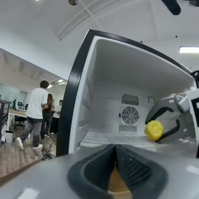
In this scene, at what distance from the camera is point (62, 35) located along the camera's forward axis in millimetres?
2335

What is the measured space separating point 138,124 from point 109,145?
296 millimetres

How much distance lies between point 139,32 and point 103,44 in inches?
97.47

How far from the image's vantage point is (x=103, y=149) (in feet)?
0.292

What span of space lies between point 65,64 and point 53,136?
2.721 m

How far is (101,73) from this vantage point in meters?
0.297

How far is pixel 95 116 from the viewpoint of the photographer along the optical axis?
334mm

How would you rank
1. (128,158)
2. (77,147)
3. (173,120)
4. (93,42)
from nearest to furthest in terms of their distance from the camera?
(128,158) → (77,147) → (93,42) → (173,120)

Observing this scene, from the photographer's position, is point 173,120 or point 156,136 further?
point 173,120

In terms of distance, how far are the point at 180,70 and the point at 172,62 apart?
4.7 cm

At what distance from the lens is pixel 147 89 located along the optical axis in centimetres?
35.8

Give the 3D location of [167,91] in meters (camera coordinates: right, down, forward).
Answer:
(0.322, -0.044, 0.310)

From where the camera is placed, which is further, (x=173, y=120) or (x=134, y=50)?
(x=173, y=120)

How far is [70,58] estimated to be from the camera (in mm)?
2900

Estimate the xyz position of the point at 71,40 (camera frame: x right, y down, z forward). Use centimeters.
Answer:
(-100.7, -204.8, 250.3)

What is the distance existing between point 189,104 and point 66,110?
0.214 meters

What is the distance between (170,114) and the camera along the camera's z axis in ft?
0.948

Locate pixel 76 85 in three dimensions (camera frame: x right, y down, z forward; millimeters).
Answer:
(-40, -23, 142)

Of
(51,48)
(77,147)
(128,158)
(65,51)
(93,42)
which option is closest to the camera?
(128,158)

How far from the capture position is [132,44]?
0.570ft

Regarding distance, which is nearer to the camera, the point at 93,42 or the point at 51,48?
the point at 93,42

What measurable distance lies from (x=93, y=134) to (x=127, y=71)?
24.5 cm

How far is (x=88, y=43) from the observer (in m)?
0.165
